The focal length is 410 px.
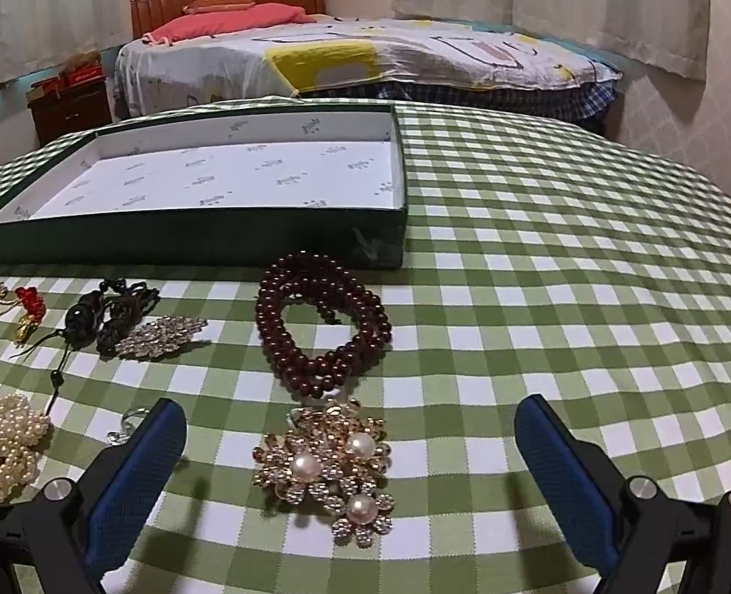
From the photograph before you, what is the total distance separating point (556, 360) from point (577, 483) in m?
0.094

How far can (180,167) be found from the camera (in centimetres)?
32.3

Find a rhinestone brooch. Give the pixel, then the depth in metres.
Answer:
[161, 337], 0.158 metres

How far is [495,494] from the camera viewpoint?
0.116 metres

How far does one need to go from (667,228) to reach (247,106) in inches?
21.19

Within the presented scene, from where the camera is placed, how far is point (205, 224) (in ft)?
0.620

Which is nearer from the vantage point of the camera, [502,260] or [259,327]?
[259,327]

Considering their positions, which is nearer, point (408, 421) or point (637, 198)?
point (408, 421)

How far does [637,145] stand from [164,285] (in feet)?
5.694

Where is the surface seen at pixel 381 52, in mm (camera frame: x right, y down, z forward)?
(34, -446, 649)

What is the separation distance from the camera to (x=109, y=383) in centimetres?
14.5

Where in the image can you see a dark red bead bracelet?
(324, 327)

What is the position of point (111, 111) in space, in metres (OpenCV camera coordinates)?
(-1.483, -1.091, 1.870)

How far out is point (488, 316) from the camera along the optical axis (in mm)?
181

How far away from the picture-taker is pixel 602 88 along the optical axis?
3.755 ft

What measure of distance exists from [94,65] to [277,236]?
2.281 m

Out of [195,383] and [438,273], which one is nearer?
[195,383]

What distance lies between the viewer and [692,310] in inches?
7.21

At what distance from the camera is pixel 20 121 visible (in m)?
1.570
